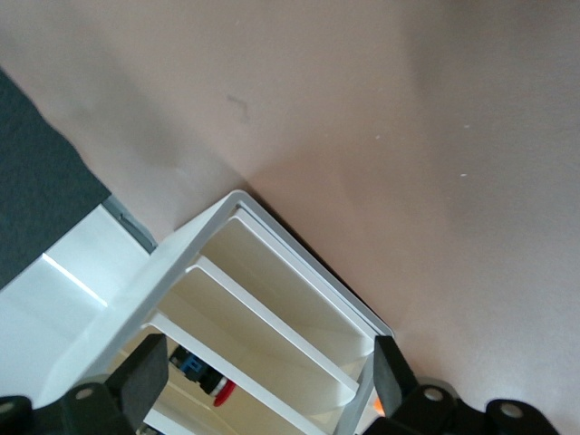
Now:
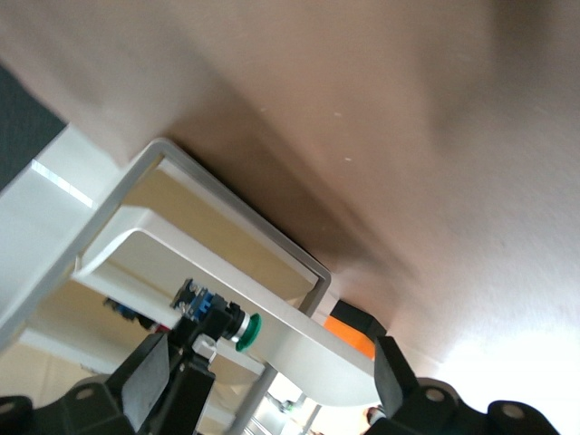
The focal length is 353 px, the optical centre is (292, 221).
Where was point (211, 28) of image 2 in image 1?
[350, 63]
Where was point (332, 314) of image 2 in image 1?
hidden
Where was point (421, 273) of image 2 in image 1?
[518, 303]
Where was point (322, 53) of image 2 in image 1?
[466, 68]
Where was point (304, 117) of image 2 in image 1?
[424, 137]
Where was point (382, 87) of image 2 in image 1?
[525, 89]
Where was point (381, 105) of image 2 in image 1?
[519, 108]
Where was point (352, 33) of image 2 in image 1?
[506, 42]
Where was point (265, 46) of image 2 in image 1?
[404, 71]
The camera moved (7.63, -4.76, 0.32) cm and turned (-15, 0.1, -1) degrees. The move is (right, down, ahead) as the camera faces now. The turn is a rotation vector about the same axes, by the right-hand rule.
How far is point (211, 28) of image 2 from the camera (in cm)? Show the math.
Match in image 1: (350, 63)
Lens distortion: small
Corrected for the turn = (350, 63) rotated by (15, -0.1, 1) degrees = (364, -65)
Disparity in x = 364 - 211 = 153 px
Pixels from centre = 364 - 292 = 72 px
Depth = (focal length · move right - pixels from centre · move ahead) / disparity = (353 · 7.63 - 72 · 0.32) / 153 = (2693.39 - 23.04) / 153 = 2670.35 / 153 = 17.5 cm
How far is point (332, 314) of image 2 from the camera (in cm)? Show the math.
Match in image 1: hidden, so can't triangulate
Depth by eye ≈ 60.9 cm
